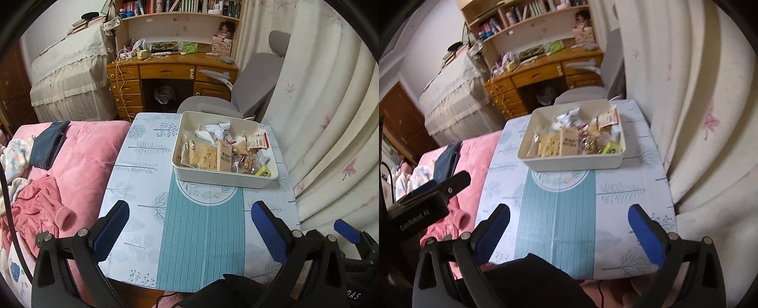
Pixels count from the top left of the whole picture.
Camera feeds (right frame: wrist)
- Distance of pixel (597,179) from the lens? [millimeters]
- ~433mm
- Distance of the small table at (628,190) from the lens? [millimeters]
- ~390mm
- Distance of pixel (493,216) from the lens? [millimeters]
- ~92mm
- Distance of the white bin at (575,163) from the lens? [millimeters]
- ~413mm
- Distance of pixel (596,161) from the lens? [millimeters]
- ~399mm
- Distance of pixel (628,52) from the lens? [millimeters]
- ~410mm
